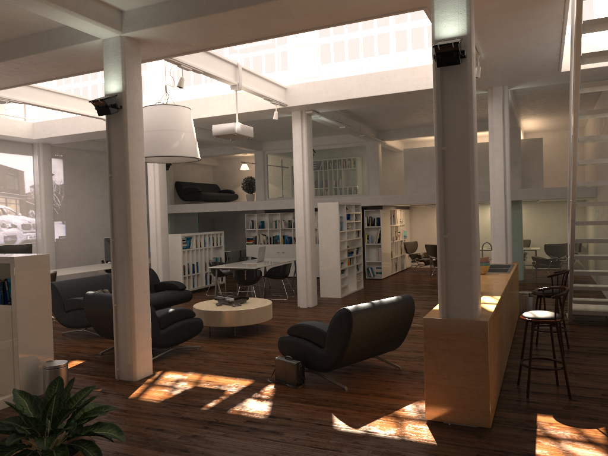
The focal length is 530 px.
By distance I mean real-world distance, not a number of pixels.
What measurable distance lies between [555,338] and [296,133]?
24.7ft

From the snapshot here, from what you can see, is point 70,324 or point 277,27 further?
point 70,324

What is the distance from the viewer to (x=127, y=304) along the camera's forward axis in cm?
765

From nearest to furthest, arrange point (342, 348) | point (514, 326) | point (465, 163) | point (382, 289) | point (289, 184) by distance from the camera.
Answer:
point (465, 163) < point (342, 348) < point (514, 326) < point (382, 289) < point (289, 184)

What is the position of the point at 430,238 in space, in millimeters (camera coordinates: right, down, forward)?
(5375, 441, 22327)

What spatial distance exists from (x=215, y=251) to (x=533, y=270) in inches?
412

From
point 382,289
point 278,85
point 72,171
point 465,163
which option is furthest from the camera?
point 72,171

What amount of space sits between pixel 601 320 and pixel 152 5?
1026 cm

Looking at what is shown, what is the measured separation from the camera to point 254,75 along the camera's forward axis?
1134 centimetres

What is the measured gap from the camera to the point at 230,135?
1056cm

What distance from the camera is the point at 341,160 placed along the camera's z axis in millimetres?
19880

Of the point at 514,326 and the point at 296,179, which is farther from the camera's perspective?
the point at 296,179

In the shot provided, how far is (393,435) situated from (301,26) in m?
5.44

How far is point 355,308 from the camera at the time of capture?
6.87m

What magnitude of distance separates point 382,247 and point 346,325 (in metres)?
12.1

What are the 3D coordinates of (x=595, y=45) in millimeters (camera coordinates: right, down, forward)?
(5511, -3455, 9963)

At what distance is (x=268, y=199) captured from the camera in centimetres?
2115

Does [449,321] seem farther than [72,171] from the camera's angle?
No

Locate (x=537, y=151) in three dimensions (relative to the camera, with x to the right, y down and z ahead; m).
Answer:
(7.73, -2.52, 17.42)

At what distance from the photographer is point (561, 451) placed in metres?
5.04

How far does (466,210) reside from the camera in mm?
5633

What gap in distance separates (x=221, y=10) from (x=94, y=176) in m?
14.6

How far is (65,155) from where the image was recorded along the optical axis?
60.9ft
